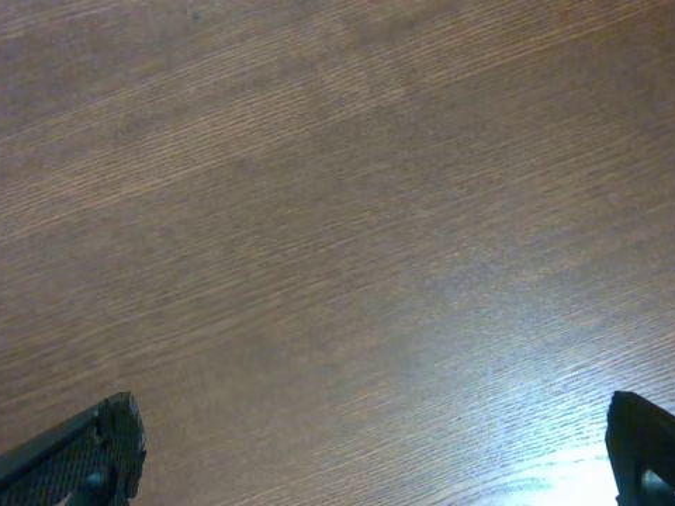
Point 17,339 lies at roughly 11 inches from the camera.
The z-distance from the camera to point 409,395 is 11 inches.
The vector from point 633,69 to point 17,339 has a length of 17 inches.
Point 504,189 has a depth from the camera of 11 inches.
